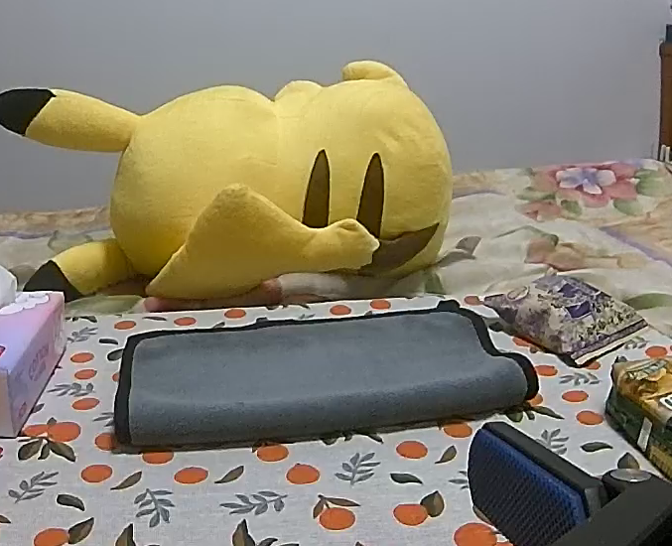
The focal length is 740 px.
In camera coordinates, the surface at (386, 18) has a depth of 181.7cm.
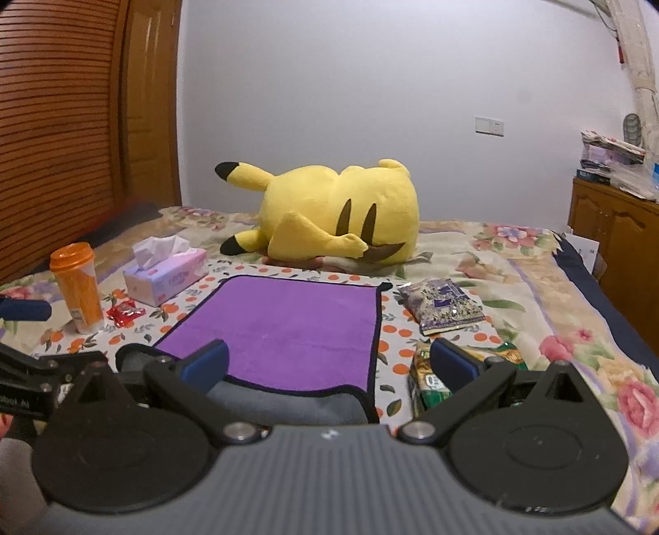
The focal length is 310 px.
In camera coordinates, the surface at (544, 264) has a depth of 69.9cm.
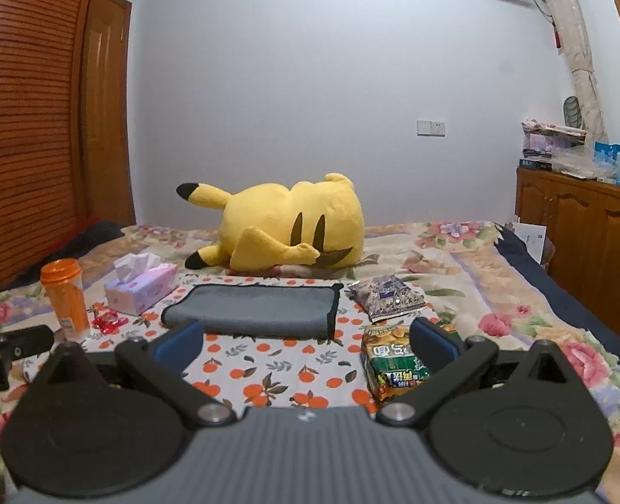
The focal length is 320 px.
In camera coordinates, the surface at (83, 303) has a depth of 44.6cm.
